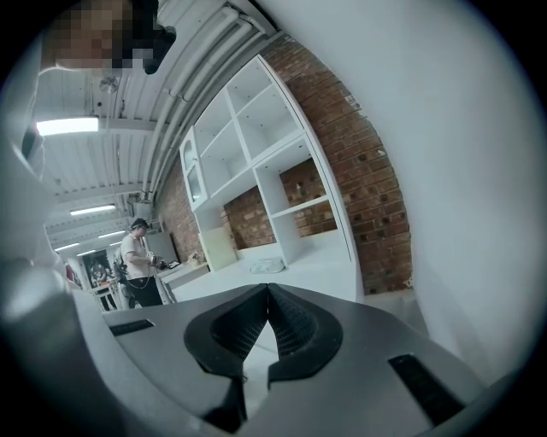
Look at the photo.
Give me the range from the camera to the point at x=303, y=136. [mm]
423mm
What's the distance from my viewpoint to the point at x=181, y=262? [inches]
85.0in
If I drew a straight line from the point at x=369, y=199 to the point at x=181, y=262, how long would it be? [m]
2.952m
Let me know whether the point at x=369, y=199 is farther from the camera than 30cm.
yes
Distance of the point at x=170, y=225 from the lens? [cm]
215.2cm
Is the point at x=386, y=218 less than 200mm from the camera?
no
